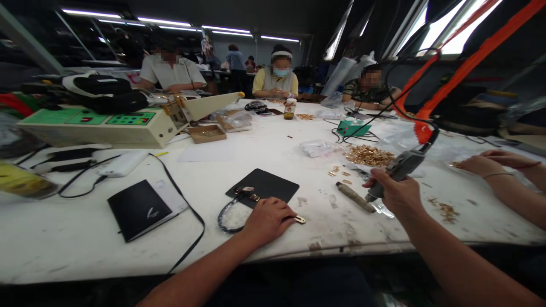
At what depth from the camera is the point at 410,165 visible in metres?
0.275

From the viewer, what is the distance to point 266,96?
149.2cm

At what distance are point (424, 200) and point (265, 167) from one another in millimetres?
578

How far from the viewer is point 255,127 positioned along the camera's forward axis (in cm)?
82.9

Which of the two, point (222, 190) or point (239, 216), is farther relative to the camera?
point (222, 190)

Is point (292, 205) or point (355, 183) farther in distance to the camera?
point (355, 183)

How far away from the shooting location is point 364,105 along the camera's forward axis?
1.555 meters

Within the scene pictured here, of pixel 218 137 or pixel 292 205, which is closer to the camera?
pixel 292 205

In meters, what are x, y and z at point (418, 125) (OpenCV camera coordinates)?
(0.340, -0.091, 0.327)

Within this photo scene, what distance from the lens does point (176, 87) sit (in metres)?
1.267

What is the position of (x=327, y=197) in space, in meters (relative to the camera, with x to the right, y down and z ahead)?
(0.159, 0.188, 0.440)

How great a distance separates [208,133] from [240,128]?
0.180 m

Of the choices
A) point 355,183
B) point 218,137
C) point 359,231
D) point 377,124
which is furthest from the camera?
point 377,124

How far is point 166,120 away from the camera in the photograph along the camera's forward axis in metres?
0.610

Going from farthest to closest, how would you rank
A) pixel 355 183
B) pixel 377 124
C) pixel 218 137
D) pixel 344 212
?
1. pixel 377 124
2. pixel 218 137
3. pixel 355 183
4. pixel 344 212

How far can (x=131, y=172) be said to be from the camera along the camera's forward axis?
48.2 cm

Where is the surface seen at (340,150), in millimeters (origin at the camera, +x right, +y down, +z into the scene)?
(308, -23, 665)

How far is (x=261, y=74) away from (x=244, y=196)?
160.5 cm

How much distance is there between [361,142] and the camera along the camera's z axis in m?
0.792

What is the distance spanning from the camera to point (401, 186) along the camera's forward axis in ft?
0.915

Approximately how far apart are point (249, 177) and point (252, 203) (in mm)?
119

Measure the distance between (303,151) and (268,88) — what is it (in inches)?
48.35

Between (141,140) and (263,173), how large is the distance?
0.605 meters
